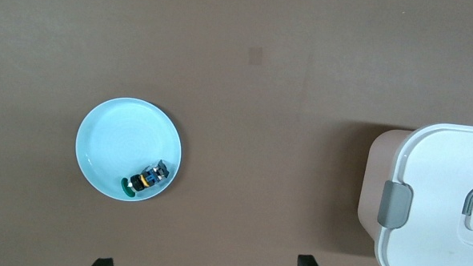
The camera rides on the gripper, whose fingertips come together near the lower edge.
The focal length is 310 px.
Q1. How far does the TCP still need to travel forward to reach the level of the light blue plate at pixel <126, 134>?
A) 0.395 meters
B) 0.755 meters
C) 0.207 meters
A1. A)

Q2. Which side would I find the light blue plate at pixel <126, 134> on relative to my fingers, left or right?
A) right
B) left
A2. B)

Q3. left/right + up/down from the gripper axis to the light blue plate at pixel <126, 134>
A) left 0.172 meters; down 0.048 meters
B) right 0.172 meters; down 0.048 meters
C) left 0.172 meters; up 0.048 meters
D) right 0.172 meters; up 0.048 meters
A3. C)

